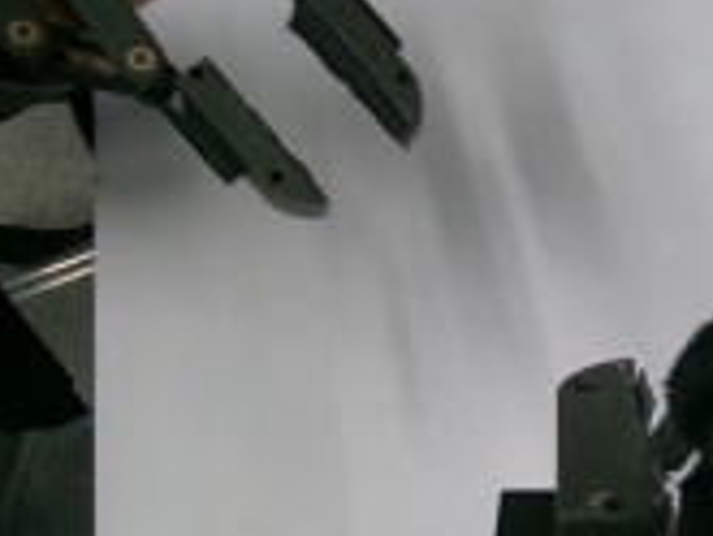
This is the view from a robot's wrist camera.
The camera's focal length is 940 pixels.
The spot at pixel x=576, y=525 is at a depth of 7.6 cm.
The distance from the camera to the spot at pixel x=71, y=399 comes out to 60.0 cm.
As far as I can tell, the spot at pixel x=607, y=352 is 25.4 cm from the camera.
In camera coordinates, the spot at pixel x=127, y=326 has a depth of 34.1 cm.
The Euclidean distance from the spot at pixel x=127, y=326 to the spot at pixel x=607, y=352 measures 16.8 cm.
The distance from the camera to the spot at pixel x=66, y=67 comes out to 24.1 cm.
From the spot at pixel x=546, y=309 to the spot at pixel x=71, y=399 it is 40.1 cm.
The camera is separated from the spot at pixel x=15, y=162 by 162.4 cm.
